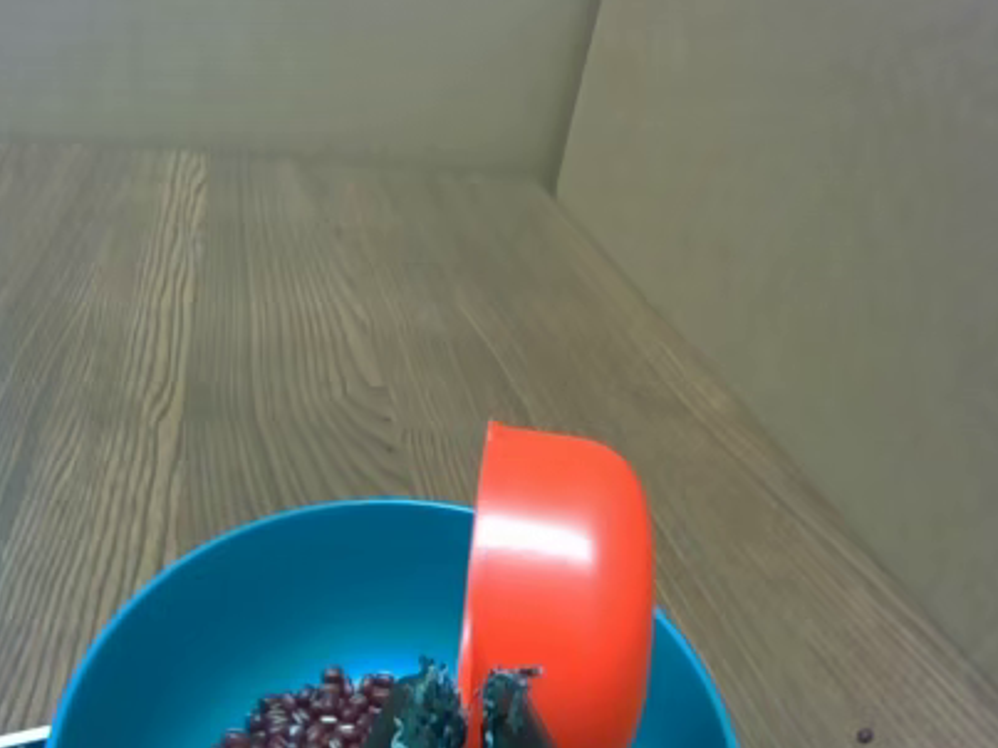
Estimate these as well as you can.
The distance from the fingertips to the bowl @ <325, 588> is 184 mm.
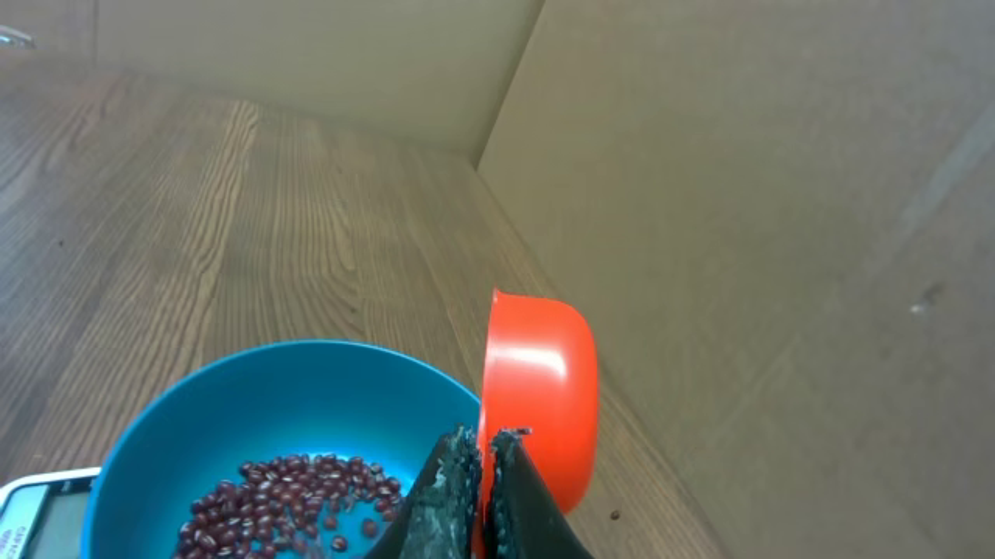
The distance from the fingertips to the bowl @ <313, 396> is 205 mm.
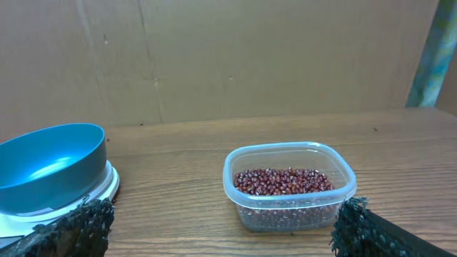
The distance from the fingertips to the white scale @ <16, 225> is 363 mm.
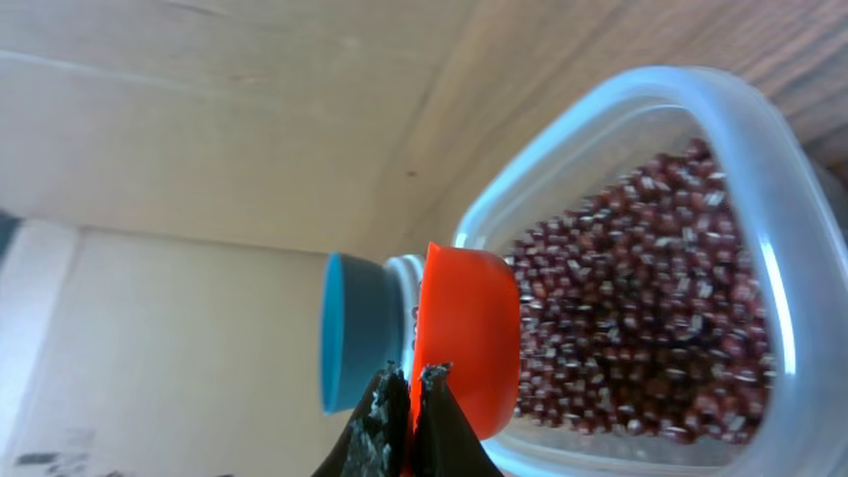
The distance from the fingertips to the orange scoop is 25 mm.
